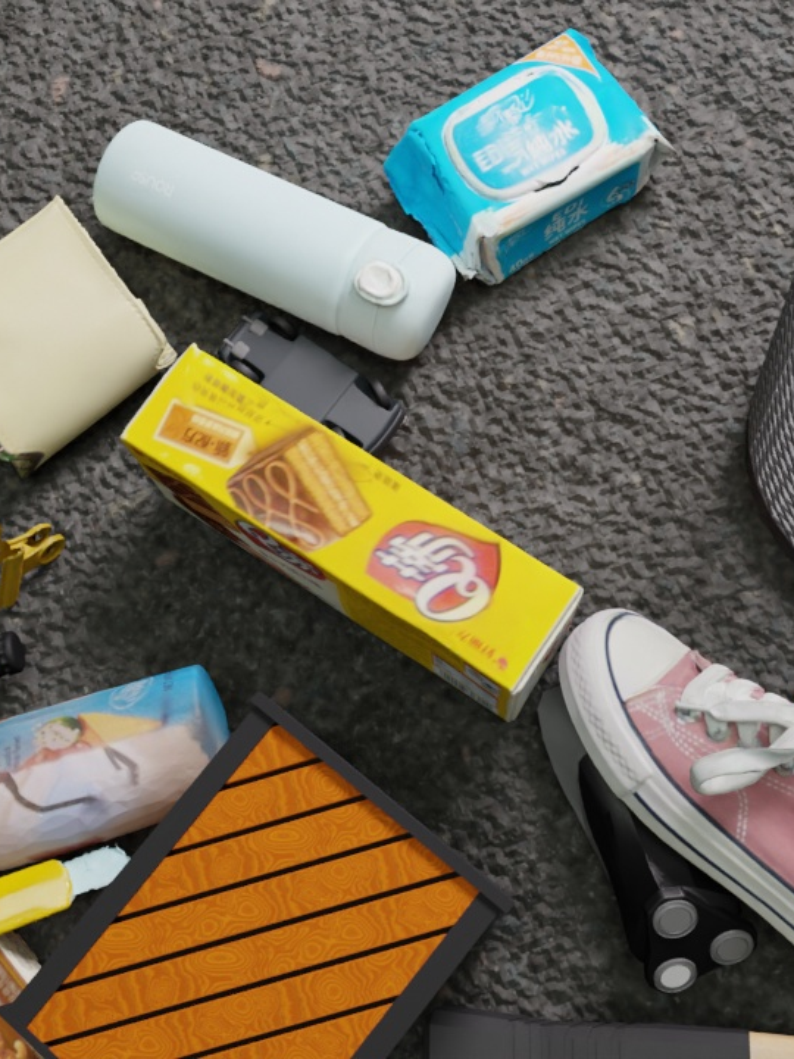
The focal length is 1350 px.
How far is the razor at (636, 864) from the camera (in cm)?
66.6
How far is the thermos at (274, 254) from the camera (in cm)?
74.7
